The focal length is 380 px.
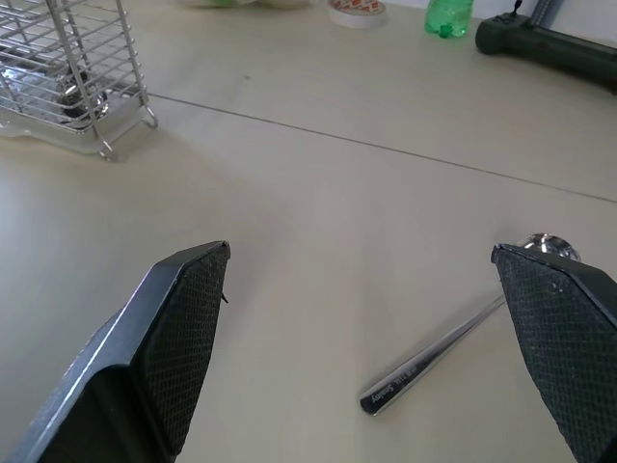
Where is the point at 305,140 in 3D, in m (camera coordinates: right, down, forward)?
(0.001, -0.082, 0.341)

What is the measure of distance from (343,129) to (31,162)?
264 mm

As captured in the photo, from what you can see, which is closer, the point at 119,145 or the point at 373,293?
the point at 373,293

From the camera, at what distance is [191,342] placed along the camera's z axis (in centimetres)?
7.4

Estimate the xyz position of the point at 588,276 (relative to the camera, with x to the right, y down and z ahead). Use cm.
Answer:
(5.5, 0.9, 7.3)

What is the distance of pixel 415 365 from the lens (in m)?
0.202

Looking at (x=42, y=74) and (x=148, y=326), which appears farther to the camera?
(x=42, y=74)

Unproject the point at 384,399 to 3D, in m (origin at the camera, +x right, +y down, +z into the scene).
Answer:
(0.040, 0.084, 0.190)

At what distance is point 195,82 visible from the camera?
395mm

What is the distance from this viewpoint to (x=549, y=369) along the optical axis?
7.7cm

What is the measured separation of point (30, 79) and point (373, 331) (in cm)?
32.0

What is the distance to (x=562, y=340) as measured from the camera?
74 millimetres

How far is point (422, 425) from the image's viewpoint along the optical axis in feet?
0.597

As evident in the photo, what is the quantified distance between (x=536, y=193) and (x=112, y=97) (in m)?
0.366

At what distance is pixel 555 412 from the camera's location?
0.075 meters

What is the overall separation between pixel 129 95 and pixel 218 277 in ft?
0.988

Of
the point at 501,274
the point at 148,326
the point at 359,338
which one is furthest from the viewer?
the point at 359,338

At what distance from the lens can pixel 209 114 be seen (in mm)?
357

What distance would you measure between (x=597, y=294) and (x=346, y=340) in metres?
0.156

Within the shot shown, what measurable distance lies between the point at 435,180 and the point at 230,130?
0.184 metres

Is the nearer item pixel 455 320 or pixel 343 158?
pixel 455 320

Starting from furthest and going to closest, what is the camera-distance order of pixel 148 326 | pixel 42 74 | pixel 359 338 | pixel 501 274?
pixel 42 74 > pixel 359 338 > pixel 501 274 > pixel 148 326

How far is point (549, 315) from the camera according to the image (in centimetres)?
7.8
